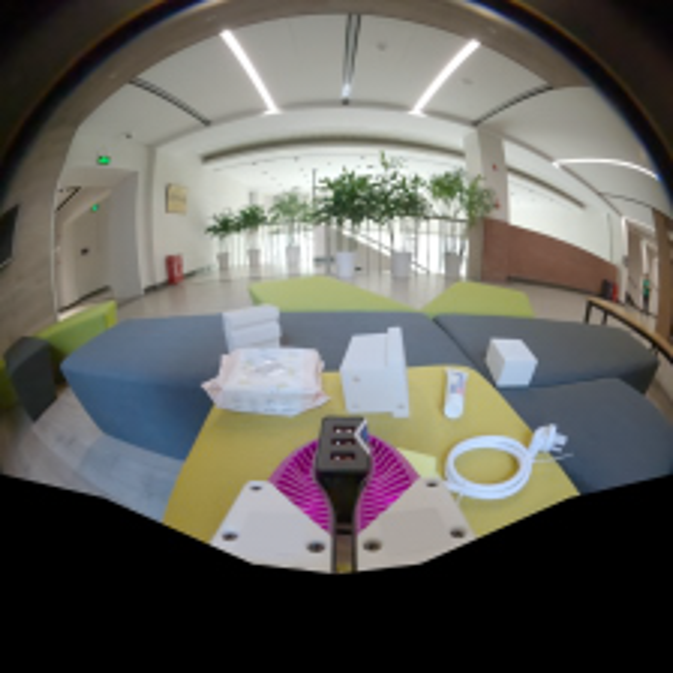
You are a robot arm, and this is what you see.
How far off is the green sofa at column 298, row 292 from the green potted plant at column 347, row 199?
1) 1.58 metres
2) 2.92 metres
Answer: 2) 2.92 metres
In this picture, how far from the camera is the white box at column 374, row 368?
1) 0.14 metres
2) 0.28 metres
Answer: 2) 0.28 metres
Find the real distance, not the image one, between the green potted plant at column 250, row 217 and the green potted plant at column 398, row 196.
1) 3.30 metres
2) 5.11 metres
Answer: 1) 3.30 metres
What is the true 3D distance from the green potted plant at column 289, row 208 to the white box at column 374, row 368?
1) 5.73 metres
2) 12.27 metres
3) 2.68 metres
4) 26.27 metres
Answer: 1) 5.73 metres
